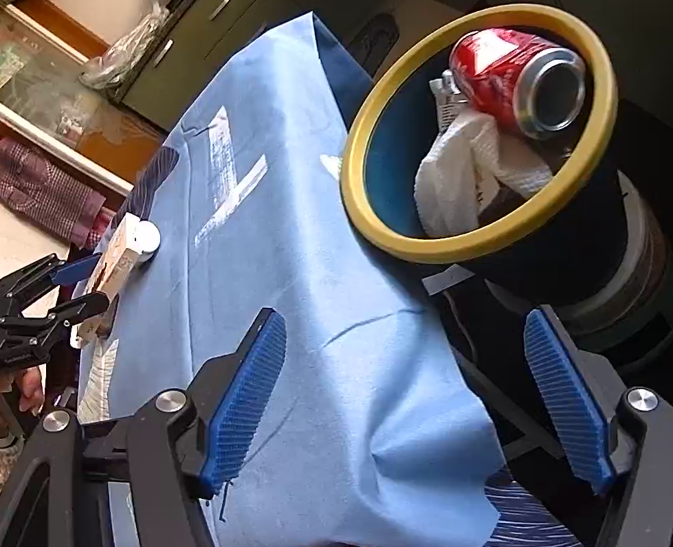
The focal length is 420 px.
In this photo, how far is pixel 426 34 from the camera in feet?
4.769

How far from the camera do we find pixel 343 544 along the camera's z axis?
187 mm

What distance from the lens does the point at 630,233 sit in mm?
373

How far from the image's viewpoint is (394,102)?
36.8 centimetres

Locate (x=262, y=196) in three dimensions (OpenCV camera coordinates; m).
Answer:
(-0.062, -0.062, 0.346)

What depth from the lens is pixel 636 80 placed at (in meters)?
0.615

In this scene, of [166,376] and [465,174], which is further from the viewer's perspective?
[166,376]

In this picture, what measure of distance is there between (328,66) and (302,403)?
1.750 feet

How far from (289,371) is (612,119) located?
24.2 cm

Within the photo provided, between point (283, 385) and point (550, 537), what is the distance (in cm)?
22.7

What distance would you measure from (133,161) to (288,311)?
64.57 inches

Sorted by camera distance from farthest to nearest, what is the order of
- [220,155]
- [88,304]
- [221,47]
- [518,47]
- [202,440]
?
[221,47] > [220,155] > [88,304] > [518,47] > [202,440]

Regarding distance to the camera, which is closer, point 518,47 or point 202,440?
point 202,440

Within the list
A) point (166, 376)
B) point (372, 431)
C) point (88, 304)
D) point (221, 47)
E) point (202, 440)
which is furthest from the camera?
point (221, 47)

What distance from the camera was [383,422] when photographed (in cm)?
21.8

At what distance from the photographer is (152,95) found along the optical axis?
1.747 meters

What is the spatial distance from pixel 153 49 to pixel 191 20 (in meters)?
0.220

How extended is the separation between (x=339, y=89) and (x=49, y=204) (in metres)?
1.303

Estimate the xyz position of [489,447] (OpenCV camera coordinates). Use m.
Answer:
(0.083, 0.103, 0.219)

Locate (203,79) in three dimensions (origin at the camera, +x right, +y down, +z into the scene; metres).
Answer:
(-0.646, -0.869, 1.769)

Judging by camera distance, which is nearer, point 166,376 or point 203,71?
point 166,376

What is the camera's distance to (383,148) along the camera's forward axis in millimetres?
375

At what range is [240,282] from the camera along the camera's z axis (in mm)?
323
